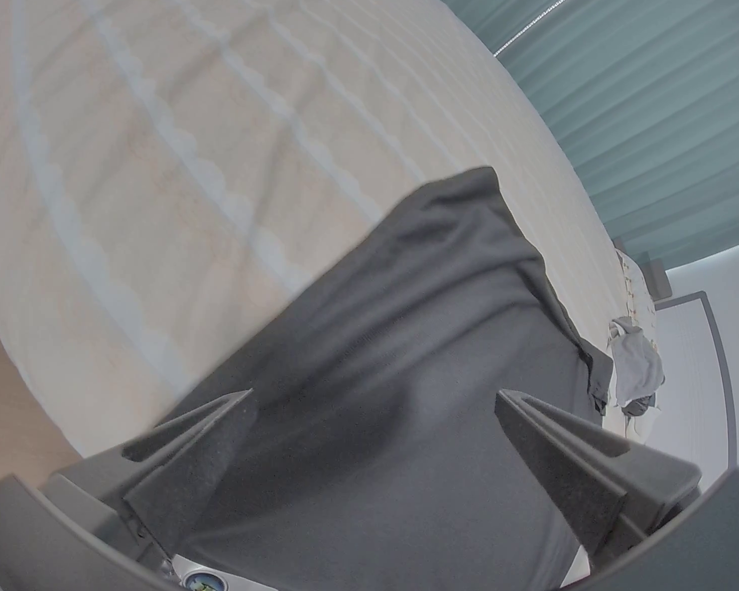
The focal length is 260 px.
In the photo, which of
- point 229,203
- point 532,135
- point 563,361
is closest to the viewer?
point 229,203

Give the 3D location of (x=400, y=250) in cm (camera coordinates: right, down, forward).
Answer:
(2.1, -3.1, 17.8)

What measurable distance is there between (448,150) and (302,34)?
0.20 m

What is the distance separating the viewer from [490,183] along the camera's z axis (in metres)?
0.23

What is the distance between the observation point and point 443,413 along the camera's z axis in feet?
0.55

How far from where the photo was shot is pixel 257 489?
0.11m

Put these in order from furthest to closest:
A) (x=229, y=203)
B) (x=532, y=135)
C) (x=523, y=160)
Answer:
(x=532, y=135)
(x=523, y=160)
(x=229, y=203)

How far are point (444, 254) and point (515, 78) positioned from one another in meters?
1.56

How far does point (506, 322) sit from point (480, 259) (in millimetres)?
71

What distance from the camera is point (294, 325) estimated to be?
0.430 ft

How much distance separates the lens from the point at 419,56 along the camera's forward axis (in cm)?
30.3

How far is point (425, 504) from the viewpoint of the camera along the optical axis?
150 millimetres

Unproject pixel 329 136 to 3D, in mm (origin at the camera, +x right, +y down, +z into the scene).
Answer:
(-30, -118, 172)

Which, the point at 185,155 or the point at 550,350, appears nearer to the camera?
the point at 185,155

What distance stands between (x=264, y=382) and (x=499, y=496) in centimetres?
22.7

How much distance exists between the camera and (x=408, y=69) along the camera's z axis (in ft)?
0.87

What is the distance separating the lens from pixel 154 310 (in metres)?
0.10

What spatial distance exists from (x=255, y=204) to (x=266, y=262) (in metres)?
0.04

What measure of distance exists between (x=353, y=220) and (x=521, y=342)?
20.5 centimetres

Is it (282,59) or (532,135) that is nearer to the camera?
(282,59)

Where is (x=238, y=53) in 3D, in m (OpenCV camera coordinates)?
(-0.106, -0.187, 0.140)

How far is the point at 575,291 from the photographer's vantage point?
39.7cm

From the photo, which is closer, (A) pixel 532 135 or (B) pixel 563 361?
(B) pixel 563 361
